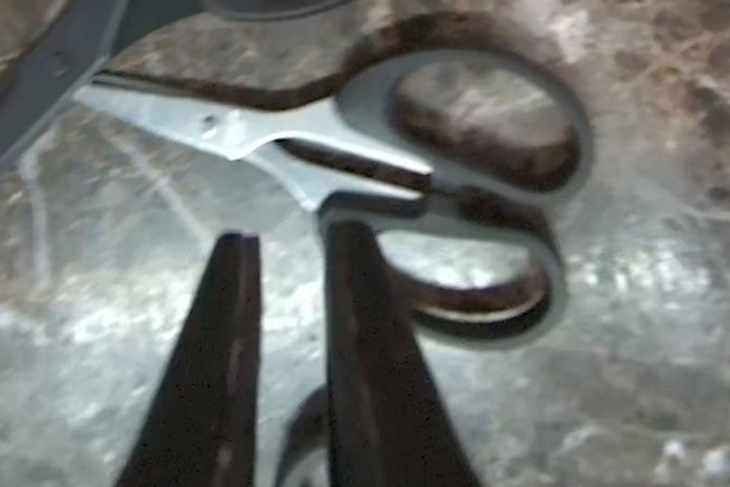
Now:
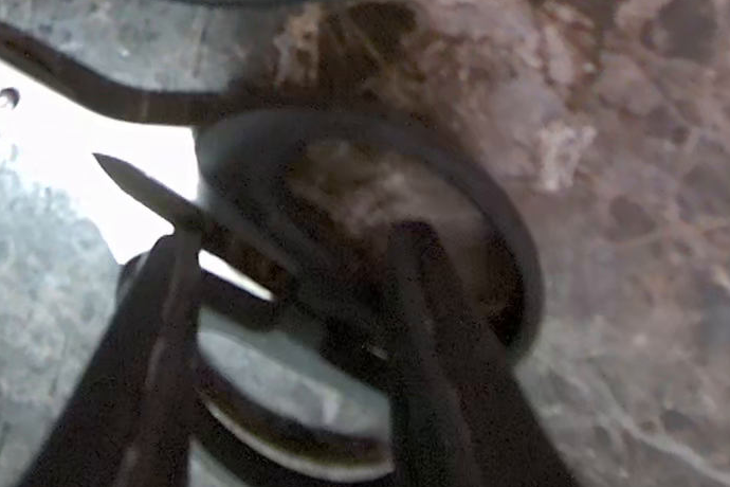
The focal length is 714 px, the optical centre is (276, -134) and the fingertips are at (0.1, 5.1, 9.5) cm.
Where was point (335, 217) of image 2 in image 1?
[441, 133]
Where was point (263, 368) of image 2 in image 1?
[429, 246]
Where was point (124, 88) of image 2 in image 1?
[279, 93]
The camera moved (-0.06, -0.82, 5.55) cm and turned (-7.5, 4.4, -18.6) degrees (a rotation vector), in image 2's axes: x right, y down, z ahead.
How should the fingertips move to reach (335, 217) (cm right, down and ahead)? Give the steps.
Match in image 1: (441, 133)
Lens distortion: small
With the camera's turn undone = (441, 133) rotated by (7.5, -4.4, 18.6) degrees = (306, 58)
Disparity in y = 58 - 217 = -159 px
Pixels from centre = 58 - (-134) = 192 px
Depth = (focal length * move down - pixels from centre * move ahead) / disparity = (714 * (-0.82) - 192 * 5.55) / (-159) = (-585.48 - 1065.6) / (-159) = -1651.08 / (-159) = 10.4 cm
Right of the camera ≈ 0.9 cm
Down from the camera ≈ 4.8 cm
From the fingertips = (right, down, depth) - fingertips = (0.9, 4.8, 10.4) - (0.1, 5.1, 9.5) = (0.8, -0.3, 0.9) cm
Between the fingers? maybe
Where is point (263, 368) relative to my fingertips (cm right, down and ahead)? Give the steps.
Match in image 1: (429, 246)
Lens distortion: small
With the camera's turn undone = (429, 246) rotated by (7.5, -4.4, 18.6) degrees = (260, 150)
Disparity in y = 150 - 368 = -218 px
Pixels from centre = 150 - (-134) = 284 px
Depth = (focal length * move down - pixels from centre * move ahead) / disparity = (714 * (-0.82) - 284 * 5.55) / (-218) = (-585.48 - 1576.2) / (-218) = -2161.68 / (-218) = 9.9 cm
Right of the camera ≈ -0.2 cm
Down from the camera ≈ 6.5 cm
From the fingertips = (right, down, depth) - fingertips = (-0.2, 6.5, 9.9) - (0.1, 5.1, 9.5) = (-0.3, 1.4, 0.4) cm
Between the fingers? maybe
